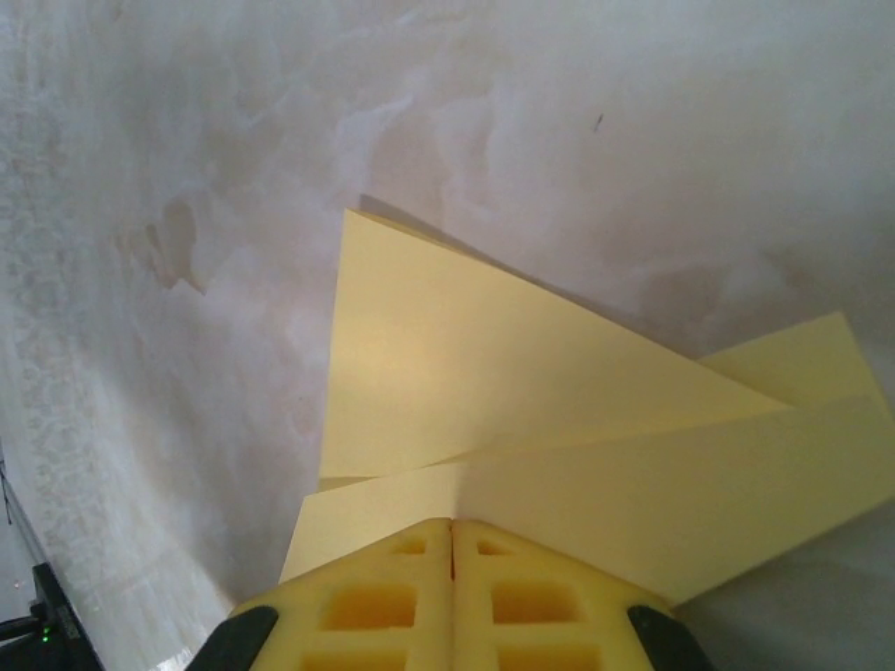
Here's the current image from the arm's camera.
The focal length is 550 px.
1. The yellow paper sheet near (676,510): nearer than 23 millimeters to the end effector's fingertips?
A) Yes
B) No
B
